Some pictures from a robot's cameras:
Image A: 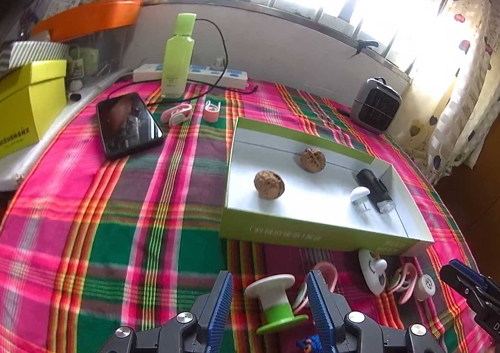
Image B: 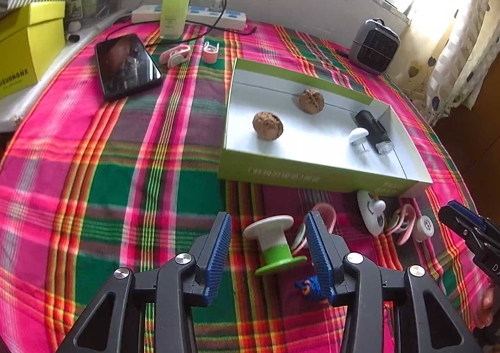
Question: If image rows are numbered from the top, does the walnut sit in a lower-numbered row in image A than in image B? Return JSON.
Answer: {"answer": "no"}

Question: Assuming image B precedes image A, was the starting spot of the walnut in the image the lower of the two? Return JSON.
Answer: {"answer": "no"}

